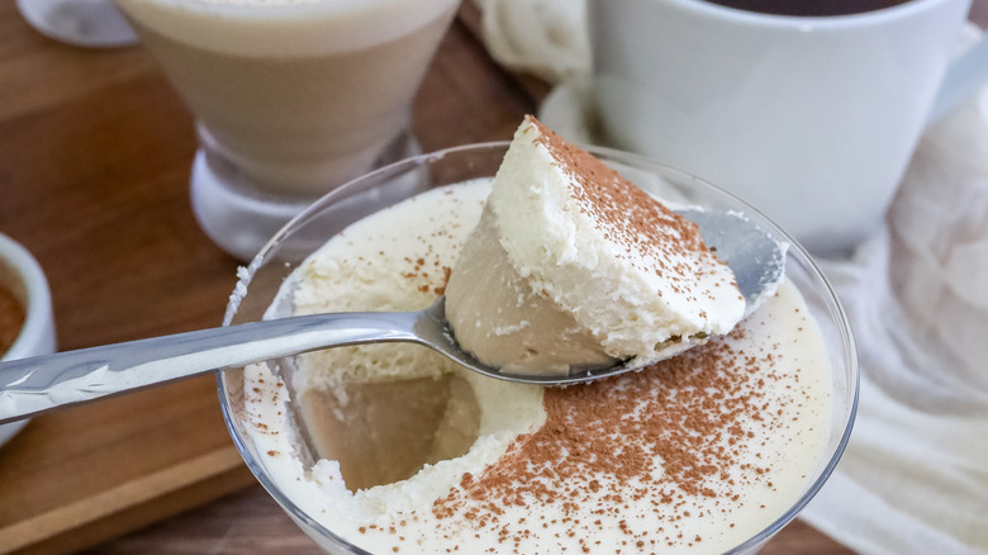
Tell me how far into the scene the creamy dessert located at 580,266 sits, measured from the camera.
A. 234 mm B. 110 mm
A
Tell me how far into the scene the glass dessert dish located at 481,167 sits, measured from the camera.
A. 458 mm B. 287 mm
B
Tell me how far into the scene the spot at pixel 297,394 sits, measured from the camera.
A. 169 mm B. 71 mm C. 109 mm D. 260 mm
D
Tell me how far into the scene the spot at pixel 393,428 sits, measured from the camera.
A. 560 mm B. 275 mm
B
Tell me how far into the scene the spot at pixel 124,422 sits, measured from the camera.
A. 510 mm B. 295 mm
B
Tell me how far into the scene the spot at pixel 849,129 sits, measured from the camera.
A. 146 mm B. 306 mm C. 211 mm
B
